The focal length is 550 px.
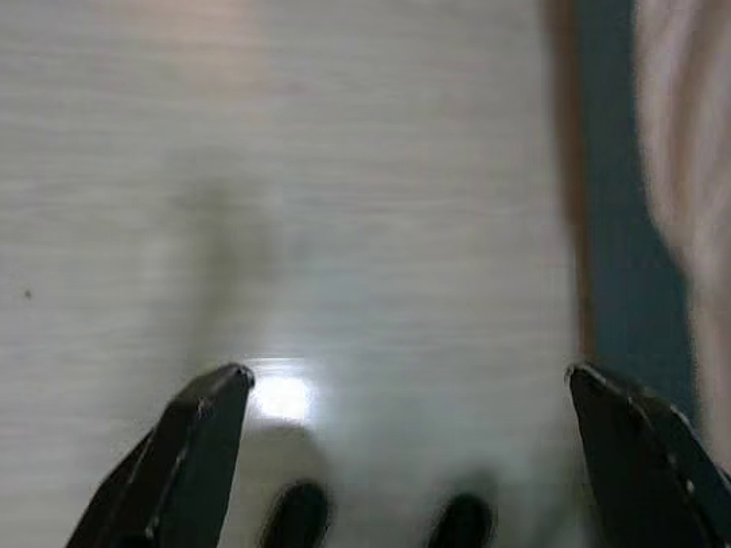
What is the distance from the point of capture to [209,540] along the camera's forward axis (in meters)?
0.086

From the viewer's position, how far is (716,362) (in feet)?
1.556

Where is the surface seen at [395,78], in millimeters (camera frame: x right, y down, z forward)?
(42, -276, 785)

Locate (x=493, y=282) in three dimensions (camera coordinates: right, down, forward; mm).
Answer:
(178, 11, 768)

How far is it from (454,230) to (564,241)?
0.536 feet

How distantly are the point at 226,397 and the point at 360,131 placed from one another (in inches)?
27.79

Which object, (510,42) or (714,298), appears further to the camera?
(510,42)

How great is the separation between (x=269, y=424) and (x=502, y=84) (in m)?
0.573

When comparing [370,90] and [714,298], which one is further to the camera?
[370,90]

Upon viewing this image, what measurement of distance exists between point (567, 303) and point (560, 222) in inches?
4.58

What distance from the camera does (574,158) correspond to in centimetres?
80.2

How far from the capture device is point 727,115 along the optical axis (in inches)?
17.98

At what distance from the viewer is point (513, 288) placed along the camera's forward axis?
77.0 centimetres

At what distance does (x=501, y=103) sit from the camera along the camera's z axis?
2.622 feet

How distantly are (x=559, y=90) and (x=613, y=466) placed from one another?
32.29 inches

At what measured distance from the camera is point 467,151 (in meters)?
0.785

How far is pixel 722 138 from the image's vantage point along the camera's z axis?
1.511 ft

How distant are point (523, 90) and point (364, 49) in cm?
23.8

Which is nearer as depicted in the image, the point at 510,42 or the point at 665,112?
the point at 665,112

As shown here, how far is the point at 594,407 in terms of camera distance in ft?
0.329

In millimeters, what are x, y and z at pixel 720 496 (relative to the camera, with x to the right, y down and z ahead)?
(47, 30, 72)
